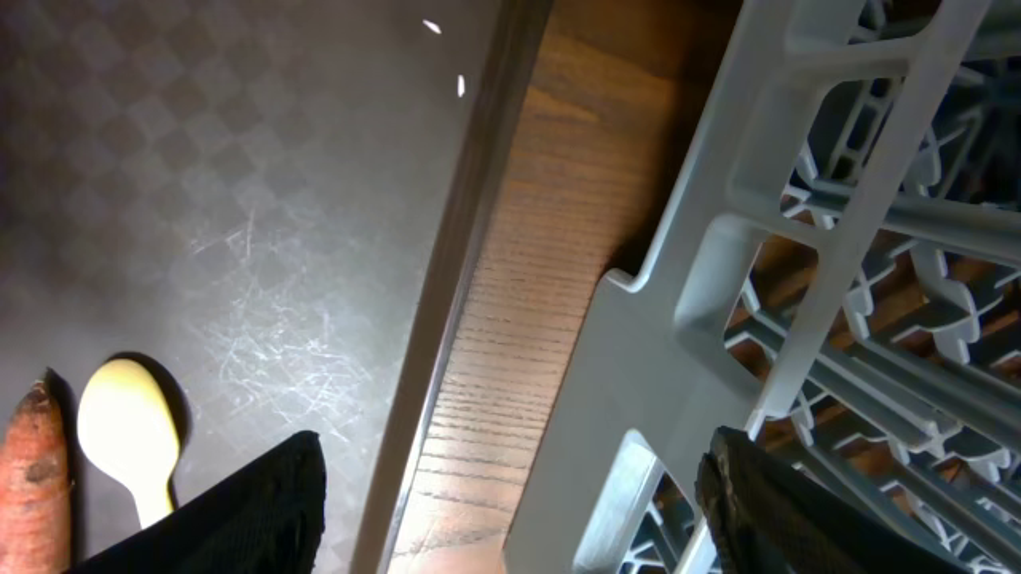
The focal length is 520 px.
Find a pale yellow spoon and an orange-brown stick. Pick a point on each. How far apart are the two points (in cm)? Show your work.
Pale yellow spoon: at (125, 423), depth ≈ 19.4 cm
Orange-brown stick: at (34, 455), depth ≈ 18.5 cm
Difference across the image ≈ 2.8 cm
Depth difference = 19.4 - 18.5 = 0.9 cm
Total distance = √(difference across the image² + depth difference²) = √(2.8² + 0.9²) = 2.9 cm
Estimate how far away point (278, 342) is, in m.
0.198
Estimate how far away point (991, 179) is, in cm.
19.2
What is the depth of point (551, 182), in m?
0.194
